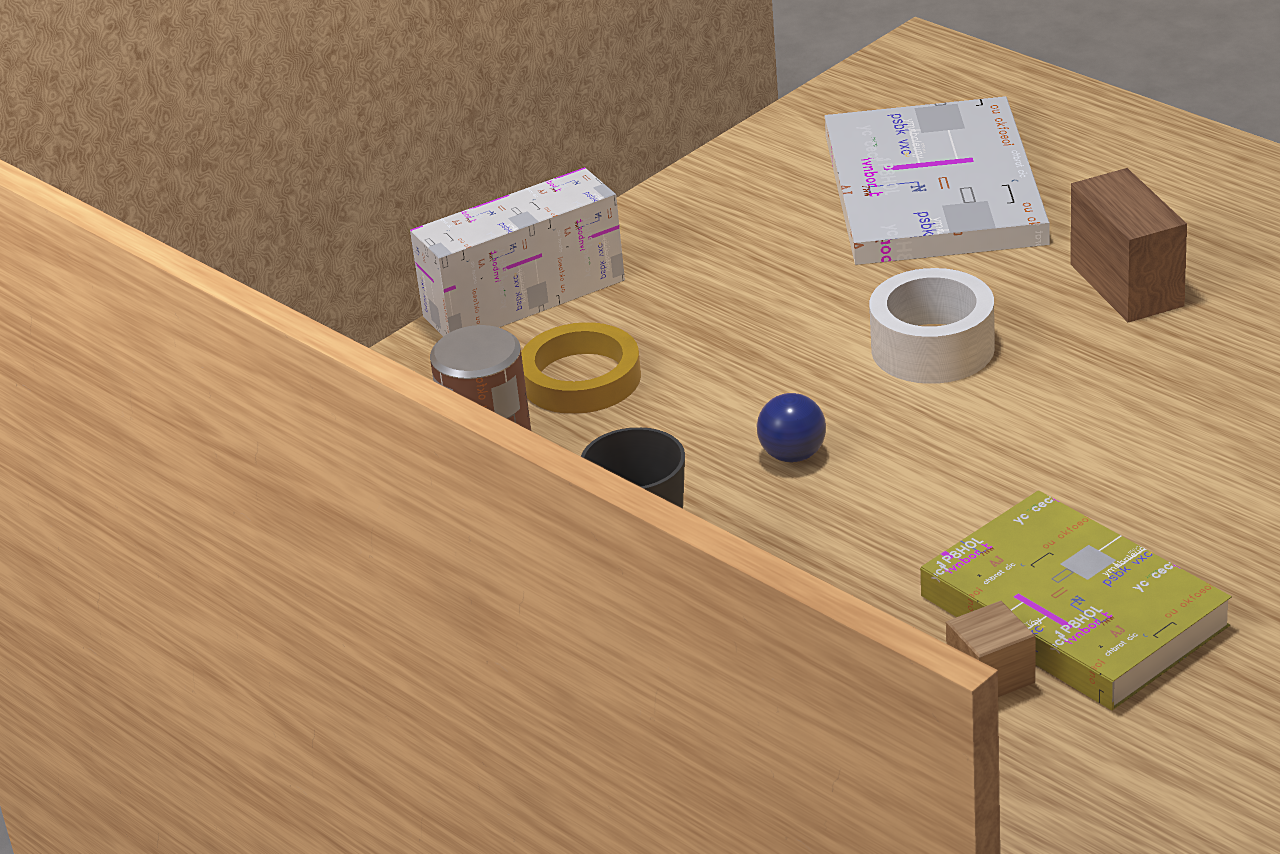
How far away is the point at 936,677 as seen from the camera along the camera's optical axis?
141.8 cm

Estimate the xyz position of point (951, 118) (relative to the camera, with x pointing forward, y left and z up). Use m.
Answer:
(2.748, -0.296, 0.294)

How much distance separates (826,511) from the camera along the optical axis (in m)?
2.308

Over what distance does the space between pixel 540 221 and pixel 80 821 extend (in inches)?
25.54

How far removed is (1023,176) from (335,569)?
1.050 meters

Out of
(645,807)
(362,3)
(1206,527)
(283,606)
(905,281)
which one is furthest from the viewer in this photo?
(362,3)

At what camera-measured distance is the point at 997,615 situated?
211.2cm

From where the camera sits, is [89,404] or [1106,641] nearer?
[89,404]

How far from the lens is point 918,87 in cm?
285.3

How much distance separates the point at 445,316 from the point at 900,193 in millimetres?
440

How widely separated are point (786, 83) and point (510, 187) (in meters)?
1.306

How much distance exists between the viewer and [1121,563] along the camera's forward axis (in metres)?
2.179

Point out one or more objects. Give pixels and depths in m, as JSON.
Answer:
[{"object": "ball", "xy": [791, 427], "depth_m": 2.328}]

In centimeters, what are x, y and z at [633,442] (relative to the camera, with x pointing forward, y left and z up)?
(222.9, 0.5, -1.2)

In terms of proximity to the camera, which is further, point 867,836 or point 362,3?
point 362,3

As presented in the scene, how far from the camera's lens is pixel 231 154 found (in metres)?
2.642

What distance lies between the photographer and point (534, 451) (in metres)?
1.595

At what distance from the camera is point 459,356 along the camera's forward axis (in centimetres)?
233.4
